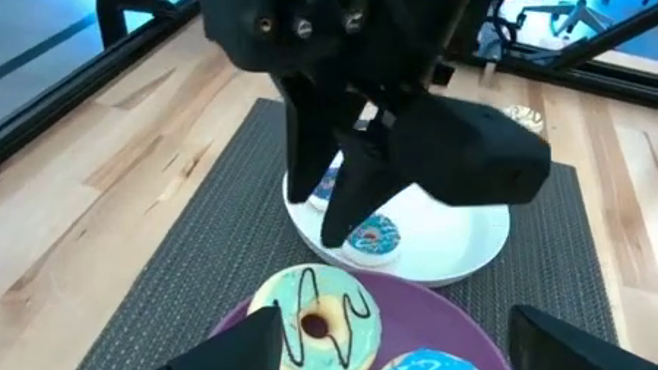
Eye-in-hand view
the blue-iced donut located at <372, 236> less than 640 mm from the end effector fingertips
Yes.
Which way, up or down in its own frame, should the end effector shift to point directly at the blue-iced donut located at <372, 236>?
Down.
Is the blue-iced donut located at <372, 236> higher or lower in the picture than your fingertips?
Higher.
